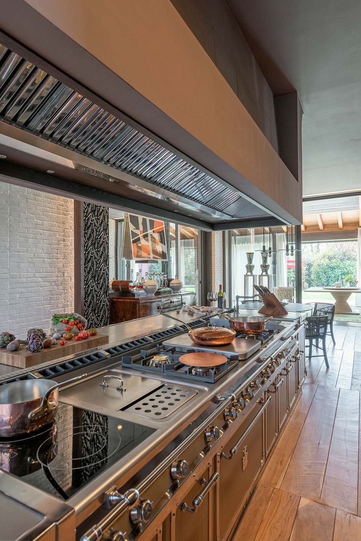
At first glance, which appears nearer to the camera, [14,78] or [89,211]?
[14,78]

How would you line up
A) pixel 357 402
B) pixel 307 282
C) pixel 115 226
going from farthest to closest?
pixel 307 282
pixel 115 226
pixel 357 402

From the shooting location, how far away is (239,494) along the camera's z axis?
1.72 meters

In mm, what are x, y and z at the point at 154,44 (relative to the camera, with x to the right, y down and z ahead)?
(-88, -772, 1085)

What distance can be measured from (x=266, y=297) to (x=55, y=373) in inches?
115

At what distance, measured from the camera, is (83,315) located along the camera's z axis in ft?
15.7

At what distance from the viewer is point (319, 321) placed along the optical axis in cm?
466

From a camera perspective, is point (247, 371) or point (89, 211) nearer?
point (247, 371)

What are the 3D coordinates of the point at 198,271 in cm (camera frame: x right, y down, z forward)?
(47, 3, 814)

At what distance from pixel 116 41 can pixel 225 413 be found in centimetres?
148

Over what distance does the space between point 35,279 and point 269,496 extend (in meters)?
4.02

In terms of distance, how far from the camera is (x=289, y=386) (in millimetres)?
2982

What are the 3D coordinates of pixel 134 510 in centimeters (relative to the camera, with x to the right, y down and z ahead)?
(-12, 65, 86)

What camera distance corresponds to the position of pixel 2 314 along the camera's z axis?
4297mm

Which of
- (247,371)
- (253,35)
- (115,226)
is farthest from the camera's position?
(115,226)

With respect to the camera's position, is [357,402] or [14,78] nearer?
[14,78]

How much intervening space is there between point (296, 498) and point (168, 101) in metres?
2.39

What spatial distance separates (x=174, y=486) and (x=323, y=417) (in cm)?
265

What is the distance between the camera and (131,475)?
2.93ft

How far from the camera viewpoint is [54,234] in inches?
195

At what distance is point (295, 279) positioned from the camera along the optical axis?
23.5 feet

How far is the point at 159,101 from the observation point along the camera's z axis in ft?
3.58

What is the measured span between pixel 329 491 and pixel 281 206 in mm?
2111
